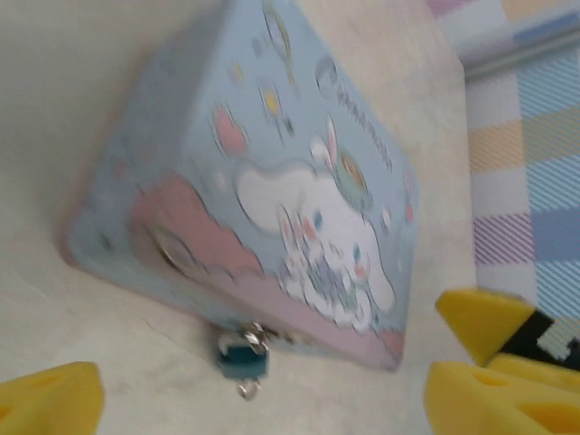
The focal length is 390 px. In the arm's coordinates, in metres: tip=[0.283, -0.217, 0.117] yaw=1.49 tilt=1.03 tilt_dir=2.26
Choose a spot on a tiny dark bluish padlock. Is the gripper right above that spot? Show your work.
Tiny dark bluish padlock: pixel (243, 359)
Going straight down, the gripper lands at: (73, 354)
Gap right in the picture ≈ 0.074 m
Gap up in the picture ≈ -0.007 m
Picture right, in the arm's axes = (cos(yaw), sin(yaw)) = (cos(1.49), sin(1.49)) = (0.081, 0.997)
Picture up, in the arm's axes = (-sin(yaw), cos(yaw)) = (-0.997, 0.081)
Move = gap right · picture right + gap up · picture up = 0.074 · (0.081, 0.997) + (-0.007) · (-0.997, 0.081) = (0.013, 0.073) m
Goal = tip + move = (0.283, -0.217) + (0.013, 0.073) = (0.296, -0.144) m
Length of the move = √(0.013² + 0.073²) = 0.074 m
Lined up (within 0.02 m)? 0.074 ≥ 0.02, so no
